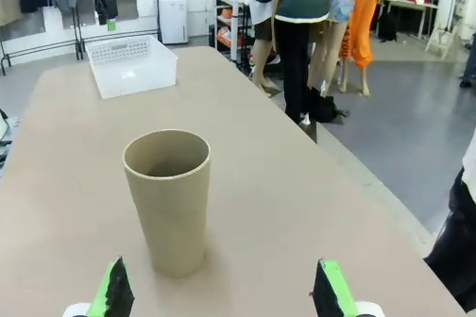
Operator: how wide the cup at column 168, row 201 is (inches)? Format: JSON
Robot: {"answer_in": 2.8}
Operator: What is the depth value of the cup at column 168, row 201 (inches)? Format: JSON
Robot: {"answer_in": 12.1}
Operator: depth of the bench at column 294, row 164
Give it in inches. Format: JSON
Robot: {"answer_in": 22.7}
